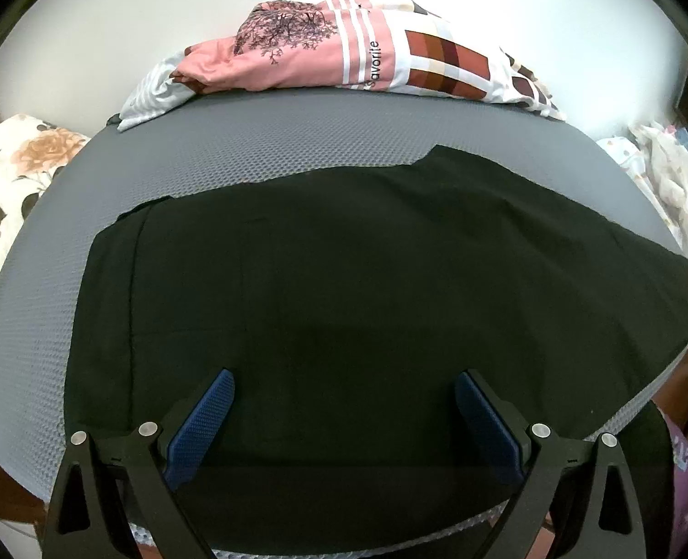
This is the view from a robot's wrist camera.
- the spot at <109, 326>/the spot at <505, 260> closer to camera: The spot at <109, 326>.
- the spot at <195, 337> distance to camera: 4.6 in.
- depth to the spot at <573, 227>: 7.1 in.
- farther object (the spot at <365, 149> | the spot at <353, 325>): The spot at <365, 149>.
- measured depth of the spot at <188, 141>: 10.3 in.
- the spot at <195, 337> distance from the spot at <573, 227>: 11.2 in.
